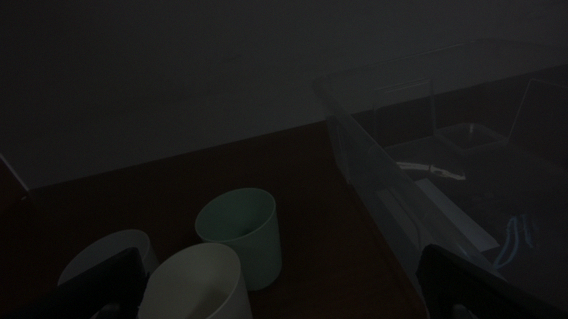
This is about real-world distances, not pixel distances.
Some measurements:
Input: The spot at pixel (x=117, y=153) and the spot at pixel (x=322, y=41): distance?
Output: 49.2 centimeters.
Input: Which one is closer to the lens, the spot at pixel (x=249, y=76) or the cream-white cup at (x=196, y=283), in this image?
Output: The cream-white cup at (x=196, y=283).
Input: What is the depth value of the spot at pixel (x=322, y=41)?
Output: 56.1 centimeters.
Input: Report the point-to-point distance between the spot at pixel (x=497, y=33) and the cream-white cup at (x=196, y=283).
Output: 71.9 centimeters.
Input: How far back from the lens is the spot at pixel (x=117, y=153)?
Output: 62.2 centimeters.
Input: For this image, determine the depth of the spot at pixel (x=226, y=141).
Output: 63.4 centimeters.
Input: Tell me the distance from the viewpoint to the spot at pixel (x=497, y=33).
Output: 58.8 centimeters.
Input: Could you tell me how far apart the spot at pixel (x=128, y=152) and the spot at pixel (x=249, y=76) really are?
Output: 31.3 centimeters.
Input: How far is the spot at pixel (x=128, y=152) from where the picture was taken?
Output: 62.3 centimeters.
